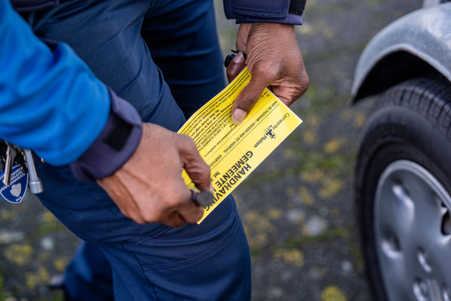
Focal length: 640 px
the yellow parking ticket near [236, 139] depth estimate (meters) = 0.673
